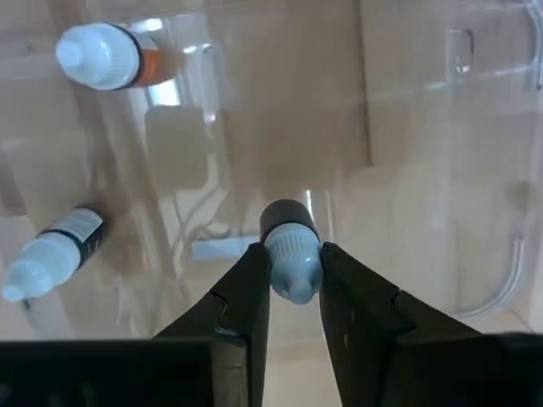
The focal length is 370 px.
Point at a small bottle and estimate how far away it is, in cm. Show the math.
Pixel: (61, 248)
Edges: (4, 297), (101, 217)
Span in the image = √((101 - 4)² + (297 - 217)²) = 126 px
Physical span ≈ 4.6 cm
Depth = focal length × physical span / span in the image = 370 × 4.6 / 126 = 13.5 cm
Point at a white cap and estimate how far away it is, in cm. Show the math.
Pixel: (44, 266)
Edges: (22, 253), (55, 286)
Span in the image = √((55 - 22)² + (286 - 253)²) = 47 px
Physical span ≈ 1.4 cm
Depth = focal length × physical span / span in the image = 370 × 1.4 / 47 = 11.0 cm
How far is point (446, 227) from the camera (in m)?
0.157
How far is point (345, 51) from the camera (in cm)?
13.4
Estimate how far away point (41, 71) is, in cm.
13.6
